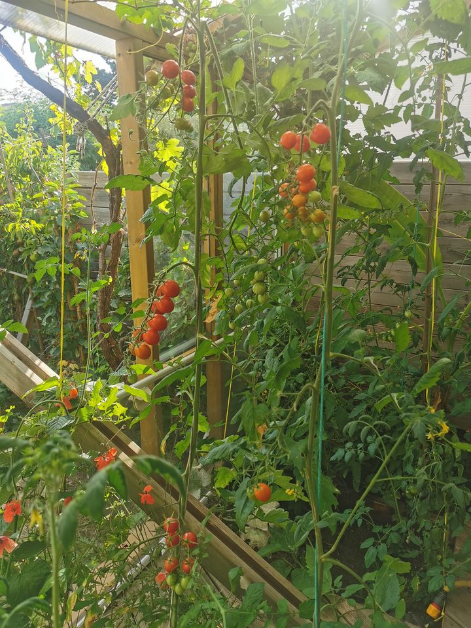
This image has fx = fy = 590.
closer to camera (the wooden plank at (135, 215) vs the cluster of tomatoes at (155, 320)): The cluster of tomatoes
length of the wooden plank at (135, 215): 160 cm
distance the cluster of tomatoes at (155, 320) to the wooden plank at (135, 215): 98 cm
